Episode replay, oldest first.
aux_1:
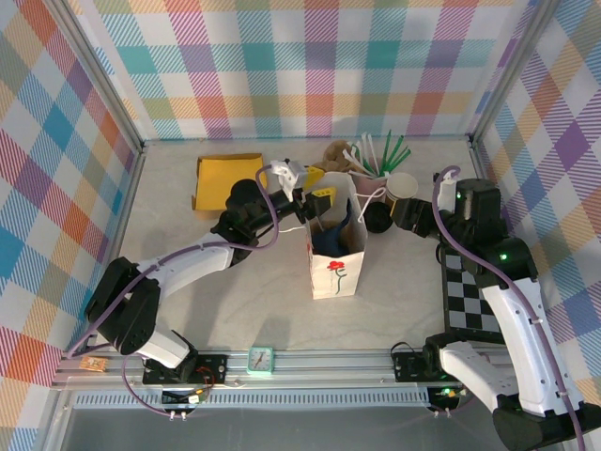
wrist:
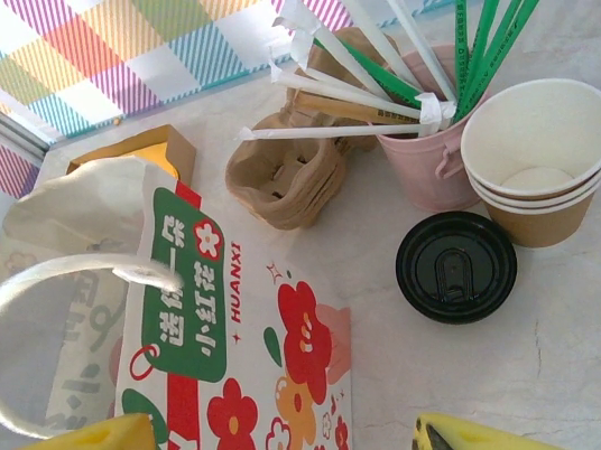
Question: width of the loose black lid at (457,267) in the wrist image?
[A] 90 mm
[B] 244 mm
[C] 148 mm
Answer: [A] 90 mm

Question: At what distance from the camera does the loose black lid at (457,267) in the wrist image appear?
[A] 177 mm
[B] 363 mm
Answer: [B] 363 mm

